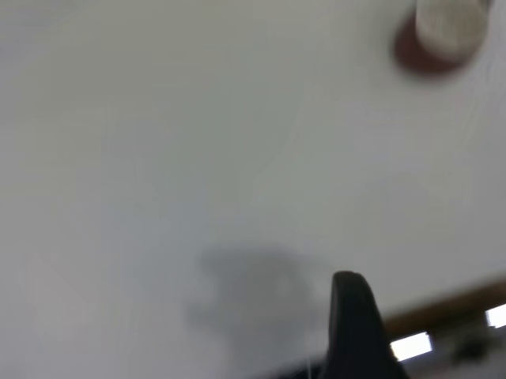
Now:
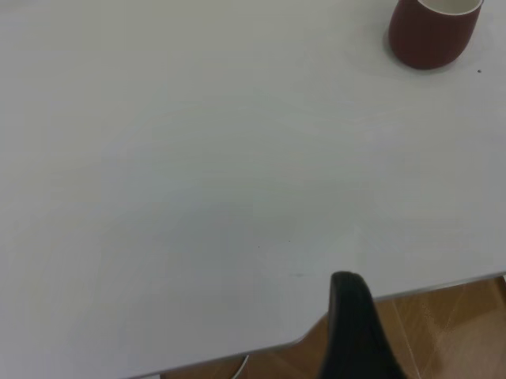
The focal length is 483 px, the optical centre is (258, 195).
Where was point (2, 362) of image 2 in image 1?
out of view
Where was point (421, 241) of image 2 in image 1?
[434, 265]
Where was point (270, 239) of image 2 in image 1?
[304, 284]
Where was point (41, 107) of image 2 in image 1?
[70, 186]
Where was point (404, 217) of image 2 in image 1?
[418, 245]
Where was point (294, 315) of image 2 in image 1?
hidden
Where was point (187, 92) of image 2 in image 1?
[201, 147]
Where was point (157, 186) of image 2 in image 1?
[196, 249]
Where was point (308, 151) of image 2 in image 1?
[324, 191]
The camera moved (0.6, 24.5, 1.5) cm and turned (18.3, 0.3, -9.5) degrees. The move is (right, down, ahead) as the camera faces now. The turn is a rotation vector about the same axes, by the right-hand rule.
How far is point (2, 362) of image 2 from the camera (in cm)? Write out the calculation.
Same point in image 1: out of view, so can't triangulate
Estimated depth ≈ 45.1 cm
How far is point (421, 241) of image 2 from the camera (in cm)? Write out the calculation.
Same point in image 1: (434, 265)
Lens distortion: small
With the camera's turn undone = (434, 265) rotated by (-18.3, -0.3, 9.5) degrees = (422, 468)
Disparity in y = 468 - 241 = 227 px
Pixels from centre = 468 - 195 = 273 px
Depth = (focal length × move down - pixels from centre × move ahead) / disparity = (483 × 24.5 - 273 × 1.5) / 227 = (11833.5 - 409.5) / 227 = 11424 / 227 = 50.3 cm
